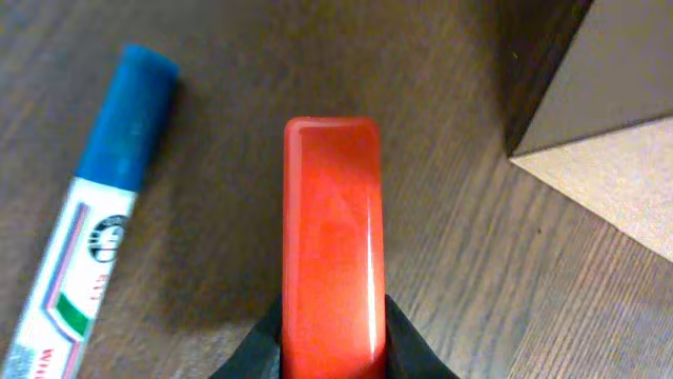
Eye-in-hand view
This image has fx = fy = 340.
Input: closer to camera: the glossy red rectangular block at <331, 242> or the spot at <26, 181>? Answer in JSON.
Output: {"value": "glossy red rectangular block at <331, 242>"}
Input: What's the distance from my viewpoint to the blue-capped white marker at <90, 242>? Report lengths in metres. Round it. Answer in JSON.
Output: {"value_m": 0.09}
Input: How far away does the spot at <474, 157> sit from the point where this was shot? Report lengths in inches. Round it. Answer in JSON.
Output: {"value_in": 5}
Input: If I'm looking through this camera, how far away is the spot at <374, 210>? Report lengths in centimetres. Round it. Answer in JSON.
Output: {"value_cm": 8}
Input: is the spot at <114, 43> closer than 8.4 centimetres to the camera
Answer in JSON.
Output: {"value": false}
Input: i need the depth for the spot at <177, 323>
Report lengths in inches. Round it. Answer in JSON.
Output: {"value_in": 4}
